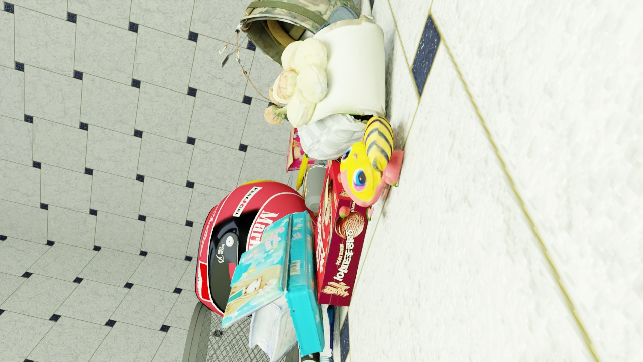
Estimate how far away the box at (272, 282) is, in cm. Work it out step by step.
Edges: (301, 211), (301, 356)
Actual size ≈ 19.7 cm
Size in the image = 356 - 211 = 145 px
Focal length ≈ 460 px
Depth = focal length · actual size / size in the image = 460 · 19.7 / 145 = 62.5 cm
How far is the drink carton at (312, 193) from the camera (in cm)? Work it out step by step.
Edges: (322, 166), (314, 215)
Actual size ≈ 10.4 cm
Size in the image = √((322 - 314)² + (215 - 166)²) = 50 px
Depth = focal length · actual size / size in the image = 460 · 10.4 / 50 = 95.7 cm
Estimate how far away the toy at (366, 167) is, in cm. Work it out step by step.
Edges: (392, 129), (345, 192)
Actual size ≈ 6.9 cm
Size in the image = √((392 - 345)² + (192 - 129)²) = 79 px
Depth = focal length · actual size / size in the image = 460 · 6.9 / 79 = 40.2 cm
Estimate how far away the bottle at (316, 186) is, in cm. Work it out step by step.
Edges: (320, 164), (312, 211)
Actual size ≈ 8.7 cm
Size in the image = √((320 - 312)² + (211 - 164)²) = 48 px
Depth = focal length · actual size / size in the image = 460 · 8.7 / 48 = 83.4 cm
